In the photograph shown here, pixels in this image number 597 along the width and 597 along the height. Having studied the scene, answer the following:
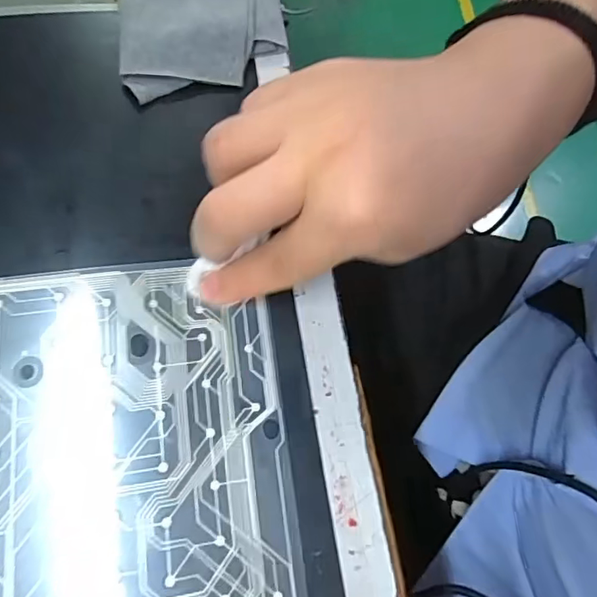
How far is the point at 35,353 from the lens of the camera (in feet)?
0.65

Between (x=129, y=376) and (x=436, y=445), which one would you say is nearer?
(x=129, y=376)

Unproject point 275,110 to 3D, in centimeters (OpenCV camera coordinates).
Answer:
(-0.9, -6.9, 17.2)

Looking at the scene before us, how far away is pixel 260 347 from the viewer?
21.3cm

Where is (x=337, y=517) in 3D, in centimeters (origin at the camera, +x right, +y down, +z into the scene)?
(1.5, 8.3, 20.5)

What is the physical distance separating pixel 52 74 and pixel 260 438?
0.21m

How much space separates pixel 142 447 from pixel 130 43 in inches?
7.13

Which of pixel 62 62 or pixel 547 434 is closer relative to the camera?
pixel 62 62

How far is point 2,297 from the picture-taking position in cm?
20.1

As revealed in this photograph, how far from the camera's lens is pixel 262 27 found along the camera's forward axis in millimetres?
236

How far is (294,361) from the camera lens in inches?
8.45

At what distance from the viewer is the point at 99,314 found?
20.4 centimetres

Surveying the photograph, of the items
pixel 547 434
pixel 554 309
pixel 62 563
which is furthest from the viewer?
pixel 554 309

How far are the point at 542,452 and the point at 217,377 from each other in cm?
22.5

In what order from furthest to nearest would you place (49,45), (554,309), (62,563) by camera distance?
(554,309), (49,45), (62,563)

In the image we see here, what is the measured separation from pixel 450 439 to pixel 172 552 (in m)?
0.24

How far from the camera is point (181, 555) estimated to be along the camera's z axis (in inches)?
7.66

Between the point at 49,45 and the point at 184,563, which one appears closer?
the point at 184,563

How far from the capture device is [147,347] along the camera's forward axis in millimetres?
206

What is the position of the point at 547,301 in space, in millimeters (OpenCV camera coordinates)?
(189, -1, 387)

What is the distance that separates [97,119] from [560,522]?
353 millimetres

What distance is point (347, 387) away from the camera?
214 mm

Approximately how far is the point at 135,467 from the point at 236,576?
0.05 m
